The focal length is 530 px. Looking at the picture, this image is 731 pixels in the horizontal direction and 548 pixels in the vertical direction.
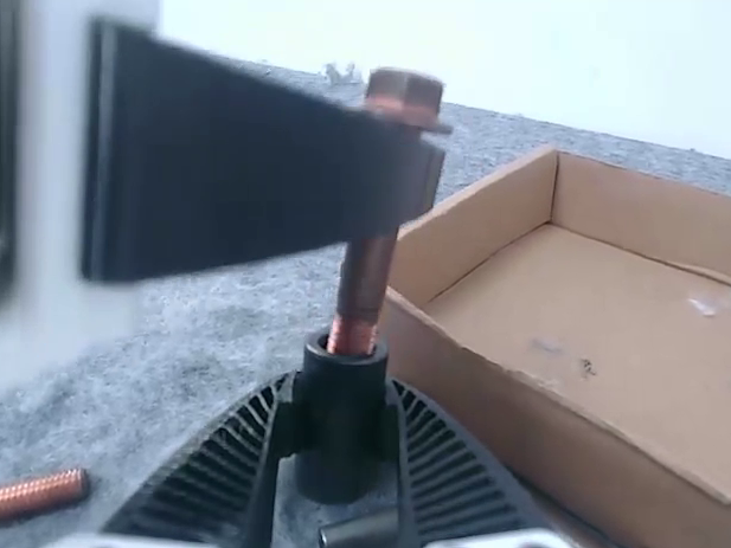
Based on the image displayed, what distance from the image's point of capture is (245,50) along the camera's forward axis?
631 mm

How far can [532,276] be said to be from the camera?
0.277 meters

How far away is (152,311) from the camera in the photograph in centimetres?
23.9

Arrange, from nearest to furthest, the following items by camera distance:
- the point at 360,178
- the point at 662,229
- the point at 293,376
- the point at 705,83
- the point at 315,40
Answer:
the point at 360,178, the point at 293,376, the point at 662,229, the point at 705,83, the point at 315,40

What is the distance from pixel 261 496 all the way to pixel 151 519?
0.061 feet

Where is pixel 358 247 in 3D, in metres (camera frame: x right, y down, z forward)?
(-0.001, -0.005, 0.110)

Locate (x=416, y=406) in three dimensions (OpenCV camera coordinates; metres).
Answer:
(0.011, 0.029, 0.116)

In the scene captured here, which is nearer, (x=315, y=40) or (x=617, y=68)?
(x=617, y=68)

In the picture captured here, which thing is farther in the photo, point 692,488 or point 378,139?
point 692,488

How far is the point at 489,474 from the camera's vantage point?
0.092m

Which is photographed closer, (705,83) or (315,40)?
(705,83)

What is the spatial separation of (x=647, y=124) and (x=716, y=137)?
5.3 centimetres

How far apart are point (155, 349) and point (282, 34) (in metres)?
0.475

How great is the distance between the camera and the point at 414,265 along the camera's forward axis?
0.235 metres

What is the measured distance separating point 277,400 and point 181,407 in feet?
0.304

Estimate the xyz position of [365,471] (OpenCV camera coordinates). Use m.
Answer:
(0.000, 0.047, 0.127)

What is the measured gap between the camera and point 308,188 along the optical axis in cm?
7.6

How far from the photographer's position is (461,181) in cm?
39.8

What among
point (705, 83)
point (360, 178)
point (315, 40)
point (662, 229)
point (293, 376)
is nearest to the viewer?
point (360, 178)

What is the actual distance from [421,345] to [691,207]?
0.188 meters

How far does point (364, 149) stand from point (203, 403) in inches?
5.62

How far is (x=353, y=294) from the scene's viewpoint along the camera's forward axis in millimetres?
114

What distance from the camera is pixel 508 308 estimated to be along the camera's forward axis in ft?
0.834
